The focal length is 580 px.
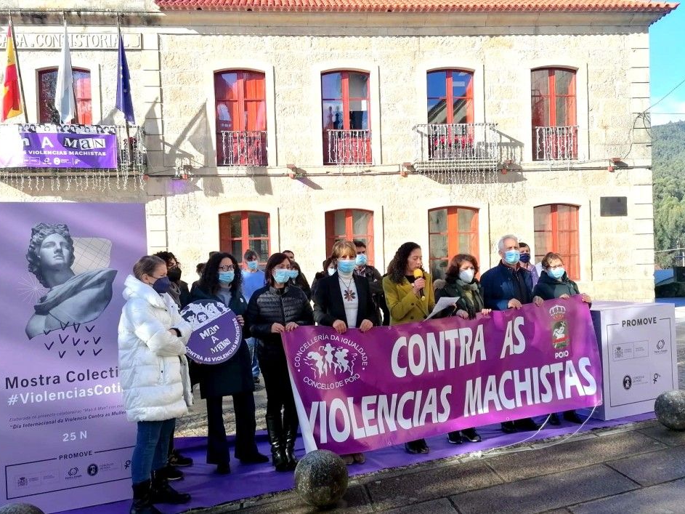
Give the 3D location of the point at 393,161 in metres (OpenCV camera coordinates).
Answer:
(1.30, -2.45, 14.86)

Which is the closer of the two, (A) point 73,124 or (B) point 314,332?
(B) point 314,332

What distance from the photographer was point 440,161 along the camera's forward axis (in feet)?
48.0

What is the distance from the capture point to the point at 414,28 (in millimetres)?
14824

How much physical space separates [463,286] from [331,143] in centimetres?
982

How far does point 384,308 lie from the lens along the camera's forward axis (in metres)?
5.98

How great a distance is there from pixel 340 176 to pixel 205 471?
34.5 feet

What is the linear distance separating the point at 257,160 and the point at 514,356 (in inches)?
407

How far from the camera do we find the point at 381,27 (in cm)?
1472

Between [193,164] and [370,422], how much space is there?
10750 mm

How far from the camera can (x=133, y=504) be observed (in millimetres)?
4054

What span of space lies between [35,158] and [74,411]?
10.8 m

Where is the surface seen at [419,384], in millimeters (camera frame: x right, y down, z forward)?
(682, 1125, 5151)

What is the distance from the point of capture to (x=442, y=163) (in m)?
14.7

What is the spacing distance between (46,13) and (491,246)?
1217 centimetres

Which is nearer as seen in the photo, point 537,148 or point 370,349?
point 370,349

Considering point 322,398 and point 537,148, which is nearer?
point 322,398

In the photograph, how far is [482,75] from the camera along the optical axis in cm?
1500

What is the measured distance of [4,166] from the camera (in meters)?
13.2

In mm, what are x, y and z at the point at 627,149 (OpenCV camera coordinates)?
(7503, -2833, 15329)

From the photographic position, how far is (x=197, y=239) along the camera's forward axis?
1424 cm
